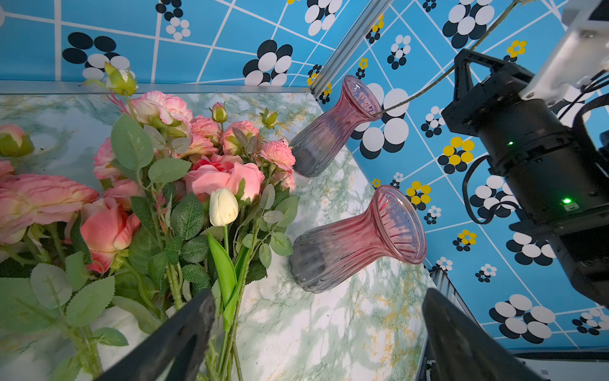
1. Tell me how far into the scene pixel <170, 294> sits, measured from the camera. Tell me briefly.
Around 25.2 centimeters.
2. If you stretched a string from pixel <347, 305> straight to pixel <387, 323>, how long would it be? Tell me briefly.
Around 11.6 centimeters.
3. How far do you reckon pixel <423, 168> is from pixel <170, 294>? Tell me briefly.
About 66.9 centimeters.
4. In this image, which is closer: pixel <430, 281> or pixel <347, 305>? Tell me briefly.
That would be pixel <347, 305>.
5. pixel <238, 324> or pixel <281, 64> nearer to camera
Tell me briefly.
Pixel <238, 324> is nearer the lens.
6. Is pixel <387, 323> in excess of 20 centimeters from the lens?
Yes
7. Please give distance of pixel <430, 281> from pixel <238, 324>. Tell me briefly.
58.1 centimeters
8. depth of pixel <423, 168>
Tell me briefly.
The depth is 65.7 centimeters.
